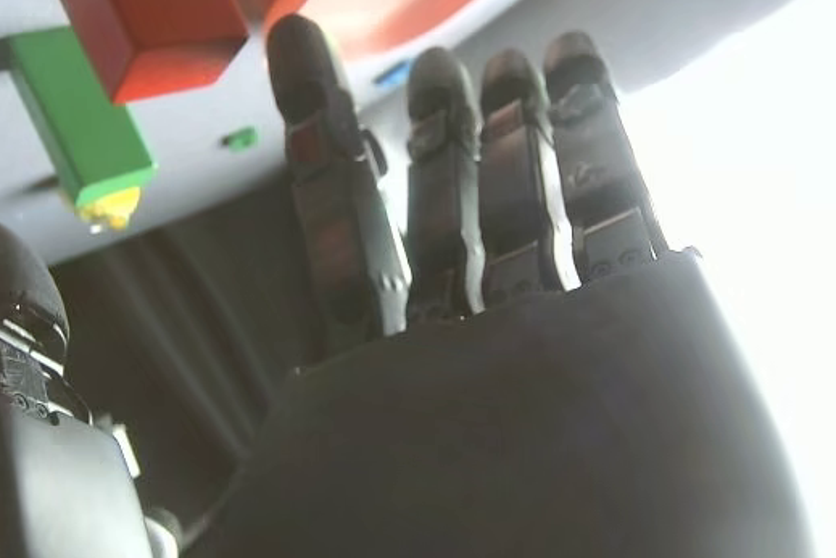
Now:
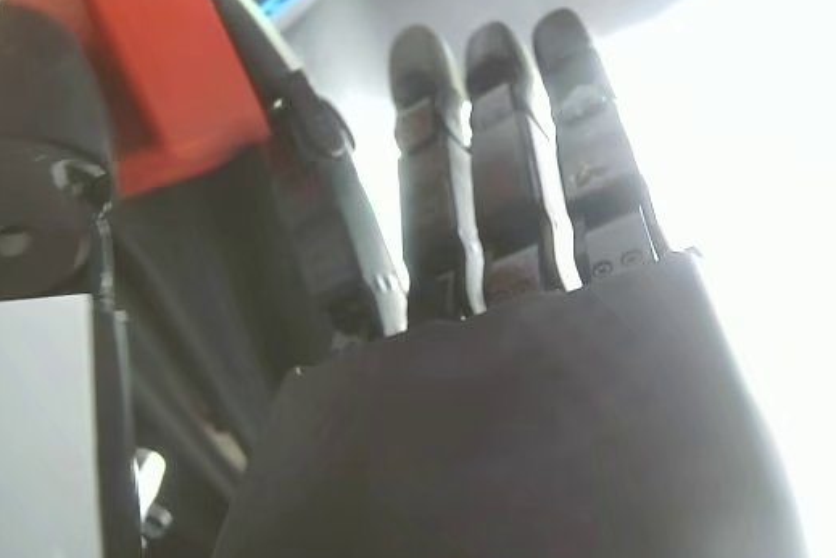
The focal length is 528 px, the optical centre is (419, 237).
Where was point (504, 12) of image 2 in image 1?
hidden
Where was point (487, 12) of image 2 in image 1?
hidden
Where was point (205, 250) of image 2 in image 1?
[272, 294]
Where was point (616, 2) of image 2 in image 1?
[644, 69]
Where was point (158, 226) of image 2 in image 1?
[236, 271]
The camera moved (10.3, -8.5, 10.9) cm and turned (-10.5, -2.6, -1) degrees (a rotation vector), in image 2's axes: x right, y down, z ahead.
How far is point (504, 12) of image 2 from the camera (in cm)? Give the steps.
In image 1: hidden, so can't triangulate
Depth by eye ≈ 33.1 cm
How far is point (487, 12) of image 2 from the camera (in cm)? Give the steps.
In image 1: hidden, so can't triangulate
Depth by eye ≈ 33.8 cm
